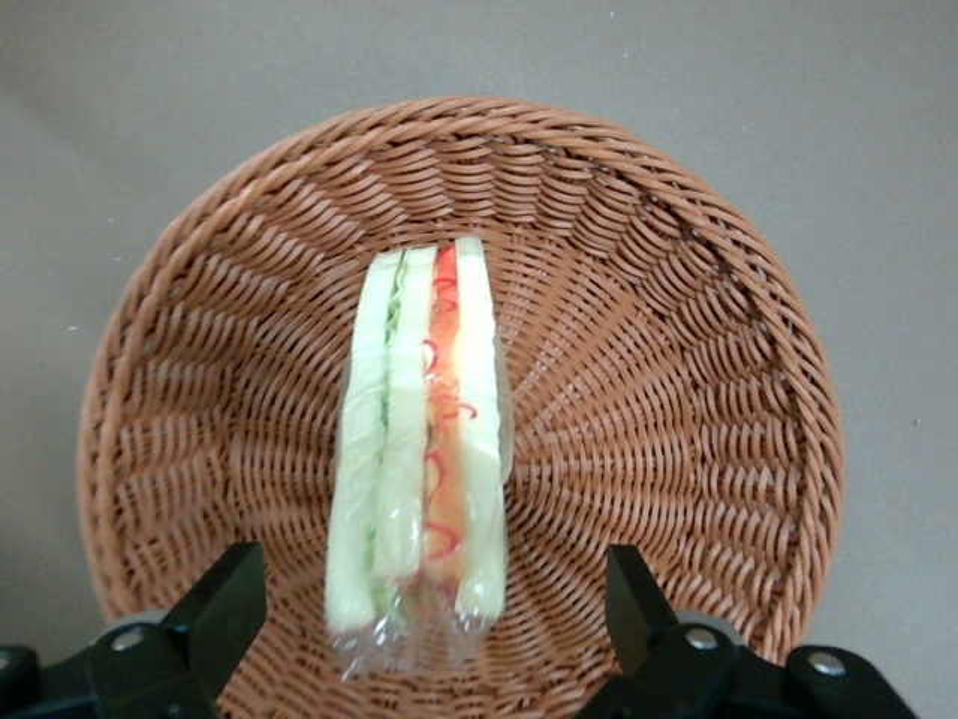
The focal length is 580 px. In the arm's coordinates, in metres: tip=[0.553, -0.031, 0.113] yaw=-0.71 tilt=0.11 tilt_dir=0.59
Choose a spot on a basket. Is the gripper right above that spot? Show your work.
Basket: pixel (675, 376)
Where the gripper would land: (440, 553)
Gap right in the picture ~ 0.104 m
Gap up in the picture ~ 0.040 m
Picture right, in the arm's axes = (cos(yaw), sin(yaw)) = (cos(-0.71), sin(-0.71)) = (0.758, -0.652)
Picture up, in the arm's axes = (-sin(yaw), cos(yaw)) = (0.652, 0.758)
Move = gap right * picture right + gap up * picture up = 0.104 * (0.758, -0.652) + 0.040 * (0.652, 0.758) = (0.105, -0.037) m
New position = tip + move = (0.553, -0.031) + (0.105, -0.037) = (0.658, -0.068) m
Length of the move = sqrt(0.105**2 + (-0.037)**2) = 0.111 m
Lined up (within 0.02 m)? 0.111 >= 0.02, so no
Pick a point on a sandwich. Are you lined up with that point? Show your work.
Sandwich: pixel (427, 448)
Where the gripper would land: (440, 553)
Gap right in the picture ~ -0.003 m
Gap up in the picture ~ 0.028 m
Picture right, in the arm's axes = (cos(yaw), sin(yaw)) = (cos(-0.71), sin(-0.71)) = (0.758, -0.652)
Picture up, in the arm's axes = (-sin(yaw), cos(yaw)) = (0.652, 0.758)
Move = gap right * picture right + gap up * picture up = -0.003 * (0.758, -0.652) + 0.028 * (0.652, 0.758) = (0.016, 0.023) m
New position = tip + move = (0.553, -0.031) + (0.016, 0.023) = (0.569, -0.008) m
Length of the move = sqrt(0.016**2 + 0.023**2) = 0.028 m
Lined up (within 0.02 m)? 0.028 >= 0.02, so no
